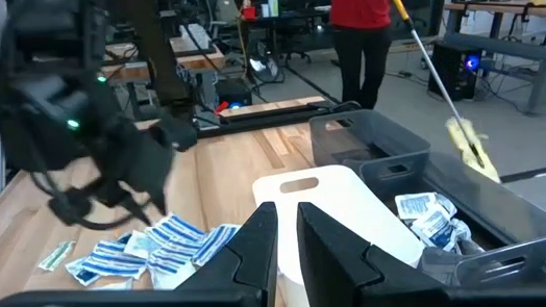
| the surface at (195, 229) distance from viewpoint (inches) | 19 |
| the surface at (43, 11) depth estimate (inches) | 12 |
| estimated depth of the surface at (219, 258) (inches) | 3 |
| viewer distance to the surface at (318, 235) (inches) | 3 |
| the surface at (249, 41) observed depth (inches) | 168 |
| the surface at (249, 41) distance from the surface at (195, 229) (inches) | 161 |
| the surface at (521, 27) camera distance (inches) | 128 |
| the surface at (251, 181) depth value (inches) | 24 |
